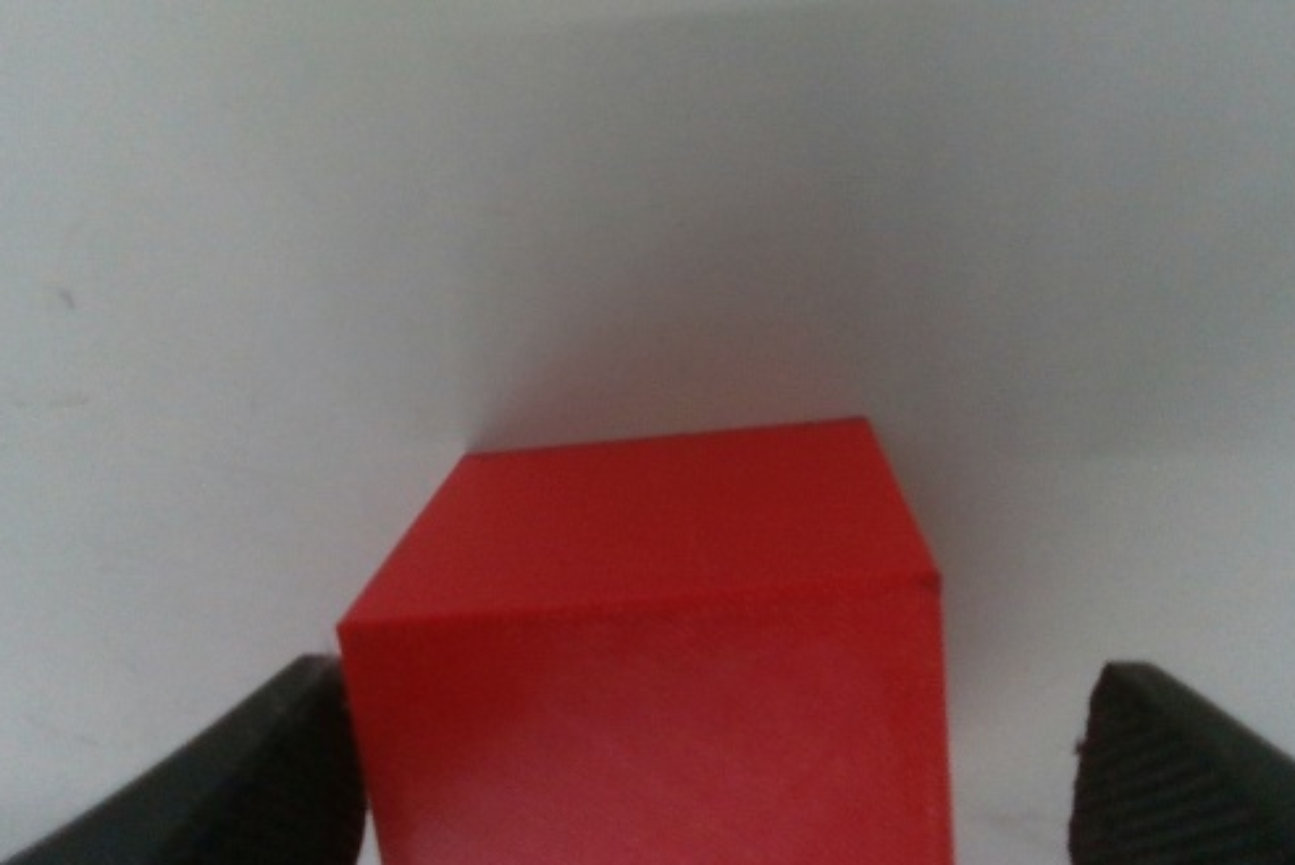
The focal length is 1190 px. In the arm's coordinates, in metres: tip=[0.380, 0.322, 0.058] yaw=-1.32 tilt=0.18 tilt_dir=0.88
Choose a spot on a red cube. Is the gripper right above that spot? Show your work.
Red cube: at (652, 669)
Going straight down, the gripper lands at: (717, 745)
Offset right in the picture ~ -0.005 m
Offset up in the picture ~ 0.015 m
Picture right, in the arm's axes = (cos(yaw), sin(yaw)) = (cos(-1.32), sin(-1.32)) = (0.248, -0.969)
Picture up, in the arm's axes = (-sin(yaw), cos(yaw)) = (0.969, 0.248)
Move = offset right * picture right + offset up * picture up = -0.005 * (0.248, -0.969) + 0.015 * (0.969, 0.248) = (0.013, 0.009) m
Target = tip + move = (0.380, 0.322) + (0.013, 0.009) = (0.393, 0.331) m
Distance to move = sqrt(0.013**2 + 0.009**2) = 0.016 m
Lined up (within 0.02 m)? 0.016 < 0.02, so yes
